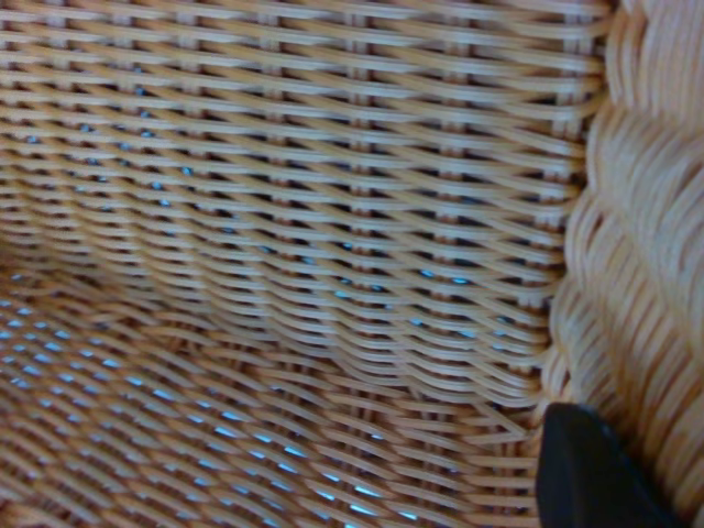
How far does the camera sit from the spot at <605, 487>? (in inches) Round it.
About 4 in
